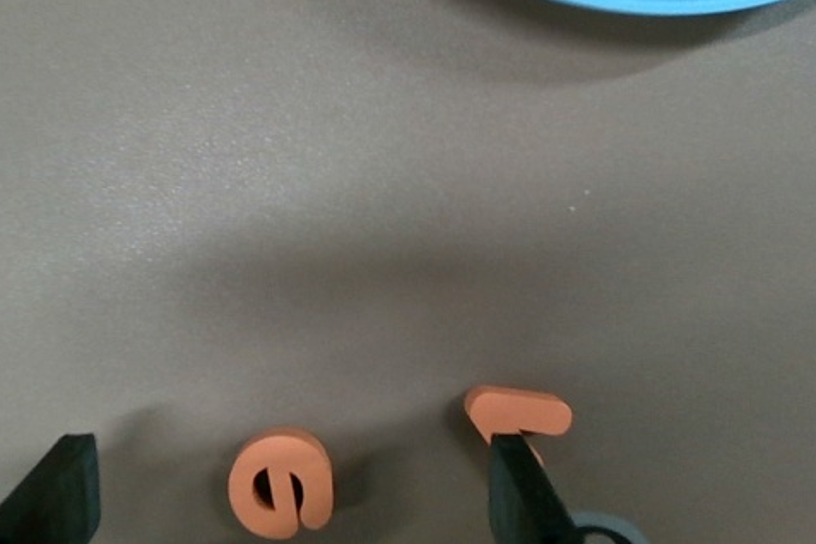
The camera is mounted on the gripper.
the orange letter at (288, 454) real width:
25 millimeters.
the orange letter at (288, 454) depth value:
163 millimeters.
